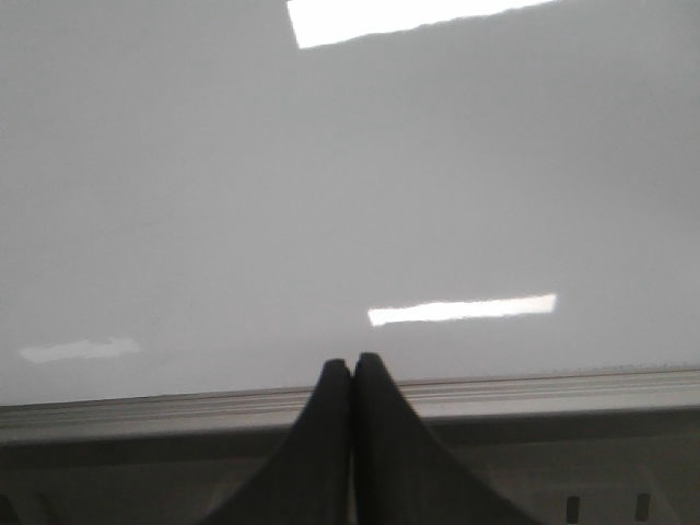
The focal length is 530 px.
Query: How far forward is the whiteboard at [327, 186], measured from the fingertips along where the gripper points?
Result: Approximately 174 mm.
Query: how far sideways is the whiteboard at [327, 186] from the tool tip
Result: 12 mm left or so.
